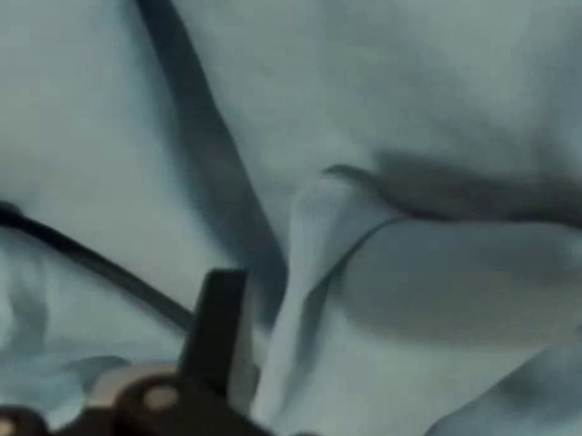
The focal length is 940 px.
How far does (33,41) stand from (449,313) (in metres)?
0.105

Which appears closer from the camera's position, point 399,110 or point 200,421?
point 200,421

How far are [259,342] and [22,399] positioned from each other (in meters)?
0.070

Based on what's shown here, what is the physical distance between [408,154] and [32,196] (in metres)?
0.098

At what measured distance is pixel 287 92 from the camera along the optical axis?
0.669 ft

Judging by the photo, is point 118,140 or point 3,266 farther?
point 3,266

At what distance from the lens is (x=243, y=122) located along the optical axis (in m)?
0.214

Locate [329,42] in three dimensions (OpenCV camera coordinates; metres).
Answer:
(0.008, -0.036, 0.192)

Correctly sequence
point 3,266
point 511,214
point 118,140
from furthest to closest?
point 3,266, point 118,140, point 511,214

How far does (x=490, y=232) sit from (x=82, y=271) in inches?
4.62

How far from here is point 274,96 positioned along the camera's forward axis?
0.676 ft

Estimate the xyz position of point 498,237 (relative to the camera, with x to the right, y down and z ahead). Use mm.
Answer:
(39, 4, 176)

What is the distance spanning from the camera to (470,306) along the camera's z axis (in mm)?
182

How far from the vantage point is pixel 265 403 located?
0.202 m

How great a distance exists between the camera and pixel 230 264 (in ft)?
0.702

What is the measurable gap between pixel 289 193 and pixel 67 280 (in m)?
0.069

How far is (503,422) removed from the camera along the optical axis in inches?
8.23

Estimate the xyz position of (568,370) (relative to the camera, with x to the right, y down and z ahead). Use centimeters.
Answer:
(5.9, 3.2, 19.8)

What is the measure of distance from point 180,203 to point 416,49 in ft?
0.207

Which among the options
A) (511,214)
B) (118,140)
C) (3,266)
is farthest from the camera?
(3,266)

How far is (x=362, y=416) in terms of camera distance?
197 millimetres

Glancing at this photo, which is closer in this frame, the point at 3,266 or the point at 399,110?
the point at 399,110

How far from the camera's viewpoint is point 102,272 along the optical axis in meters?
0.257
